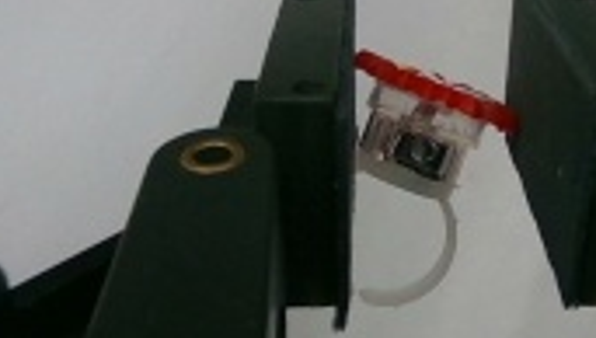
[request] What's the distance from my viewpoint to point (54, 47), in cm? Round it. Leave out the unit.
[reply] 22
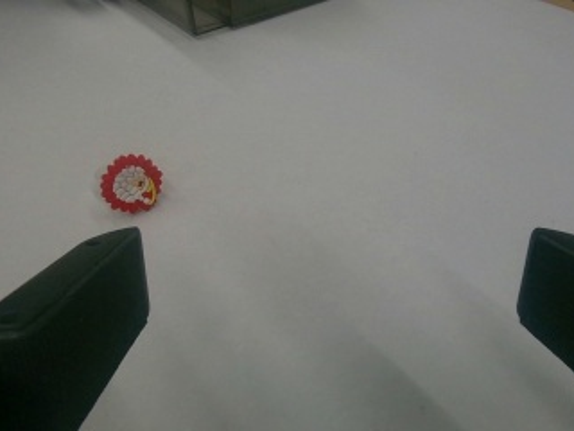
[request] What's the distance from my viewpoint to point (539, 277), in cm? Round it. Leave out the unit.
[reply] 8
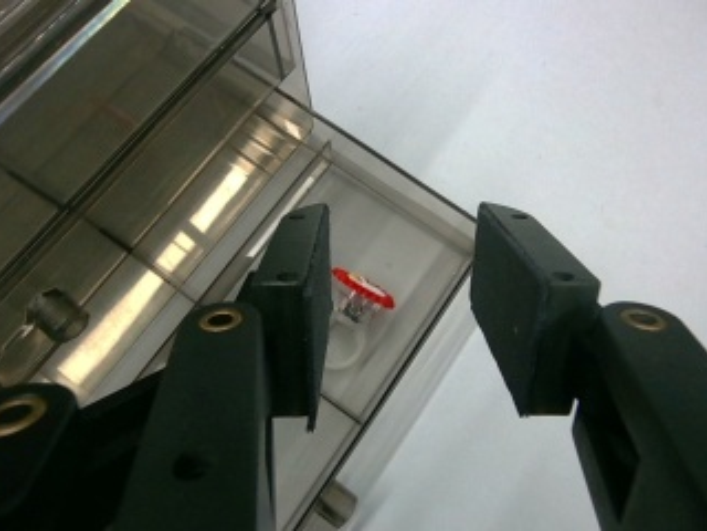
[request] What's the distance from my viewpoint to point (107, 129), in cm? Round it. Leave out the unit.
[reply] 11
